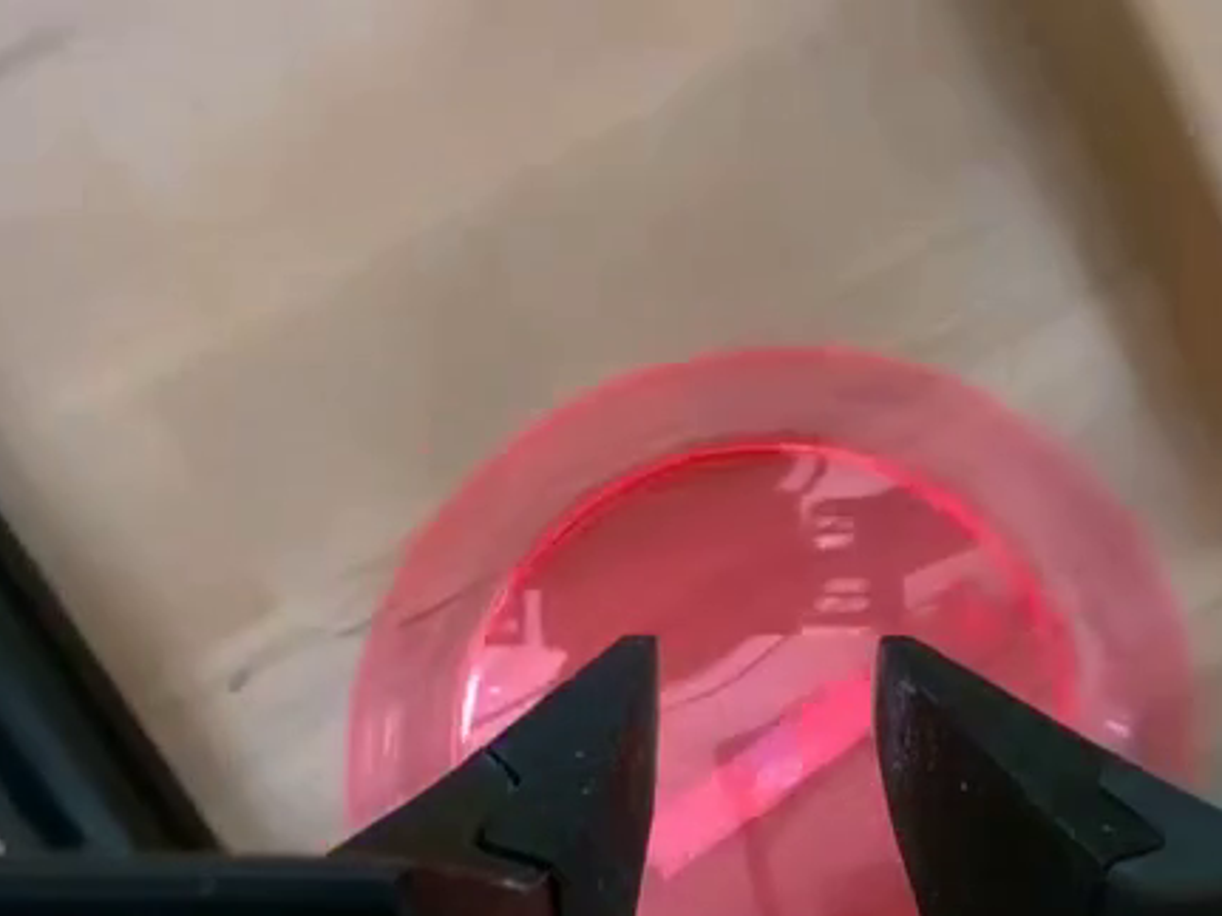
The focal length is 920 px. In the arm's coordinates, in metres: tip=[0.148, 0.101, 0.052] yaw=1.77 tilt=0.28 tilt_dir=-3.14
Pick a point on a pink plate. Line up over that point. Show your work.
Pink plate: pixel (758, 554)
Going straight down, the gripper lands at: (728, 588)
Offset right in the image ≈ 0.005 m
Offset up in the image ≈ 0.006 m
Image right, in the arm's axes = (cos(yaw), sin(yaw)) = (cos(1.77), sin(1.77)) = (-0.198, 0.980)
Image up, in the arm's axes = (-sin(yaw), cos(yaw)) = (-0.980, -0.198)
Move = offset right * image right + offset up * image up = 0.005 * (-0.198, 0.980) + 0.006 * (-0.980, -0.198) = (-0.007, 0.004) m
New position = tip + move = (0.148, 0.101) + (-0.007, 0.004) = (0.141, 0.105) m
Distance to move = sqrt((-0.007)^2 + 0.004^2) = 0.008 m
Lined up already (within 0.02 m)? 0.008 < 0.02, so yes
